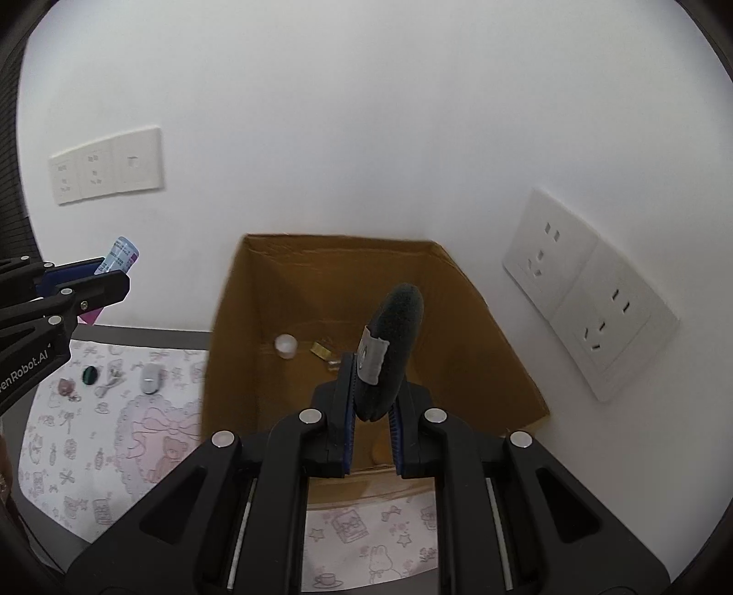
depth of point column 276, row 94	26.2 centimeters
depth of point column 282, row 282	40.5 centimeters
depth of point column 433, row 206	39.9 centimeters
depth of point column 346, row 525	26.7 centimeters
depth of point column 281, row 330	46.4 centimeters
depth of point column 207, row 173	30.4 centimeters
